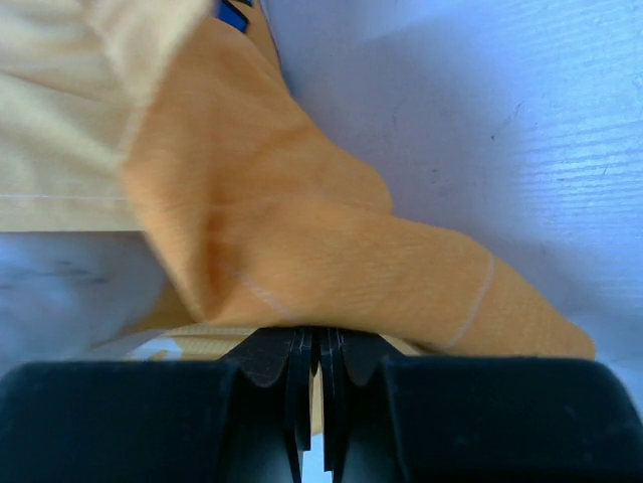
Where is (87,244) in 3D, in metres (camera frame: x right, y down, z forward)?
(-0.103, -0.001, 0.173)

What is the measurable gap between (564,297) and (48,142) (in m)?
0.232

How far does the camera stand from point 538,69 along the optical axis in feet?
0.537

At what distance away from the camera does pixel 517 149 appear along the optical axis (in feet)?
0.566

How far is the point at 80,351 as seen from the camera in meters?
0.176

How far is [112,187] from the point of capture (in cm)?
16.5

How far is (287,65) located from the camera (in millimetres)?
256

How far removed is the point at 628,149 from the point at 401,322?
0.405 feet

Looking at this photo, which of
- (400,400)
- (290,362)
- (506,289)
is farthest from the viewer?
(506,289)

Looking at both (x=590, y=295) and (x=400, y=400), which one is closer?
(x=400, y=400)

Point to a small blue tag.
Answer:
[233, 14]

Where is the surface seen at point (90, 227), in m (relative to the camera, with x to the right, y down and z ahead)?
(-0.098, -0.008, 0.167)

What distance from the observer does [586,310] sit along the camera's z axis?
163mm

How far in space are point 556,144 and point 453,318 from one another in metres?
0.107

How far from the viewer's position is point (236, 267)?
10.8 centimetres

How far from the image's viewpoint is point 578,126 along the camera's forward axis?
6.21 inches

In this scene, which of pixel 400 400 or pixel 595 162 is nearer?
pixel 400 400

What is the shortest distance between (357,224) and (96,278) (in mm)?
130
